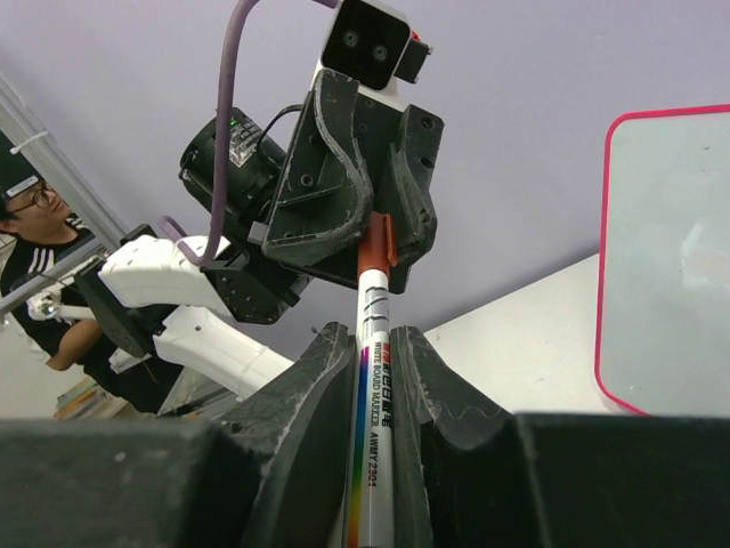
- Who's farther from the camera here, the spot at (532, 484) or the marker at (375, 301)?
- The marker at (375, 301).
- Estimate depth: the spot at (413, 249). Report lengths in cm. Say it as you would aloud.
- Eighteen centimetres.
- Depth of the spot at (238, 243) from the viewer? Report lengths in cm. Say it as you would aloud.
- Thirty-five centimetres.
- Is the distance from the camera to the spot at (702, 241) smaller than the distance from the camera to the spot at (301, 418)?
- No.
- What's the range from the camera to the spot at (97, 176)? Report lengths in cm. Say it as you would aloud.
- Seventy centimetres.
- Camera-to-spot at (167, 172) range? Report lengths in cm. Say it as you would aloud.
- Sixty-nine centimetres.
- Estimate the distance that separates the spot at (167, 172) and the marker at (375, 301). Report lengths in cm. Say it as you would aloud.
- Sixty-three centimetres.
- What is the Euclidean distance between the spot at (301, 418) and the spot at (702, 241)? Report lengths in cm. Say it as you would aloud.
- Forty centimetres.
